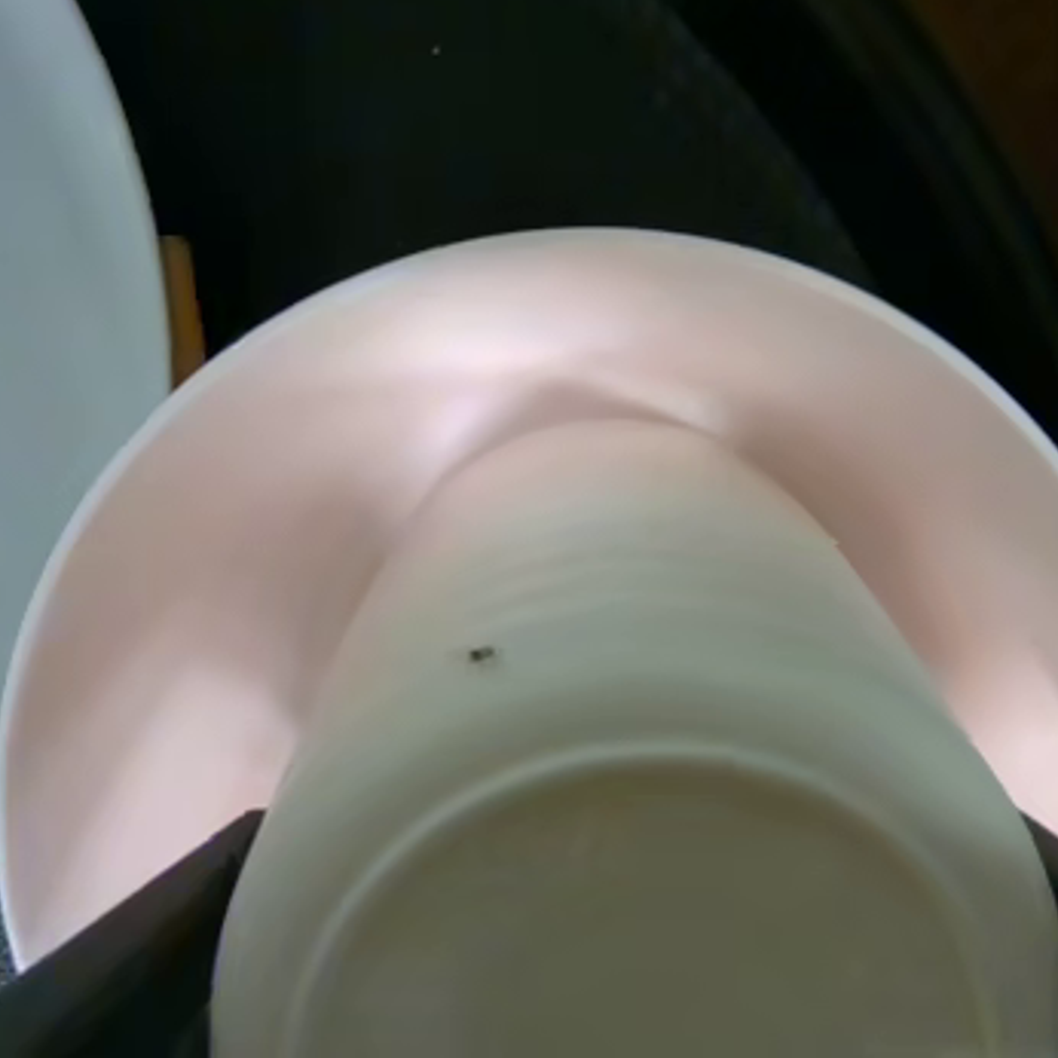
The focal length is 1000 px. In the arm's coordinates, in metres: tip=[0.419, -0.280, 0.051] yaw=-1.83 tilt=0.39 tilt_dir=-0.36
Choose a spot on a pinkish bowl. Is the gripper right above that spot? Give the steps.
Pinkish bowl: pixel (573, 322)
Spot straight below the gripper: (627, 861)
Error right in the image ≈ -0.006 m
Error up in the image ≈ 0.053 m
Image right, in the arm's axes = (cos(yaw), sin(yaw)) = (cos(-1.83), sin(-1.83)) = (-0.256, -0.967)
Image up, in the arm's axes = (-sin(yaw), cos(yaw)) = (0.967, -0.256)
Move = error right × image right + error up × image up = -0.006 × (-0.256, -0.967) + 0.053 × (0.967, -0.256) = (0.053, -0.008) m
Target = tip + move = (0.419, -0.280) + (0.053, -0.008) = (0.472, -0.288) m
Length of the move = √(0.053² + (-0.008)²) = 0.054 m
Lined up (within 0.02 m)? 0.054 ≥ 0.02, so no
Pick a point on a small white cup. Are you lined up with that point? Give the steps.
Small white cup: pixel (652, 720)
Spot straight below the gripper: (627, 861)
Error right in the image ≈ 0.001 m
Error up in the image ≈ 0.023 m
Image right, in the arm's axes = (cos(yaw), sin(yaw)) = (cos(-1.83), sin(-1.83)) = (-0.256, -0.967)
Image up, in the arm's axes = (-sin(yaw), cos(yaw)) = (0.967, -0.256)
Move = error right × image right + error up × image up = 0.001 × (-0.256, -0.967) + 0.023 × (0.967, -0.256) = (0.022, -0.007) m
Target = tip + move = (0.419, -0.280) + (0.022, -0.007) = (0.441, -0.287) m
Length of the move = √(0.022² + (-0.007)²) = 0.023 m
Lined up (within 0.02 m)? 0.023 ≥ 0.02, so no
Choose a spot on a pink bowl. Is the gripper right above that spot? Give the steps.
Pink bowl: pixel (209, 597)
Spot straight below the gripper: (627, 861)
Error right in the image ≈ -0.047 m
Error up in the image ≈ 0.023 m
Image right, in the arm's axes = (cos(yaw), sin(yaw)) = (cos(-1.83), sin(-1.83)) = (-0.256, -0.967)
Image up, in the arm's axes = (-sin(yaw), cos(yaw)) = (0.967, -0.256)
Move = error right × image right + error up × image up = -0.047 × (-0.256, -0.967) + 0.023 × (0.967, -0.256) = (0.034, 0.040) m
Target = tip + move = (0.419, -0.280) + (0.034, 0.040) = (0.453, -0.240) m
Length of the move = √(0.034² + 0.040²) = 0.052 m
Lined up (within 0.02 m)? 0.052 ≥ 0.02, so no
